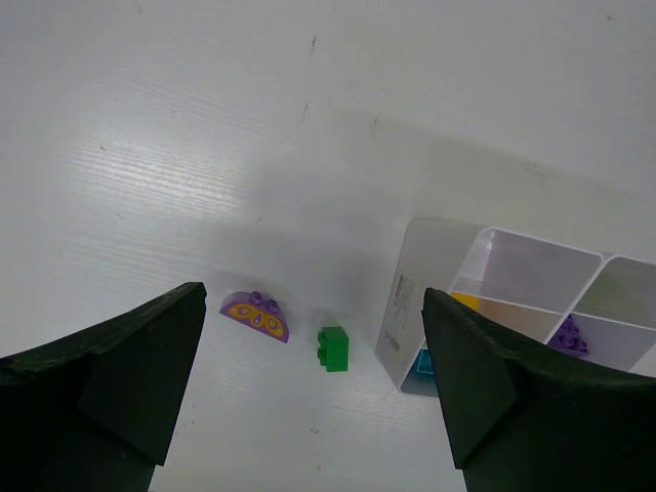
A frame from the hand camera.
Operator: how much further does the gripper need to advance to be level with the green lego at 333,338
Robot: Approx. 3.2 in.
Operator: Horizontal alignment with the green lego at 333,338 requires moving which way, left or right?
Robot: right
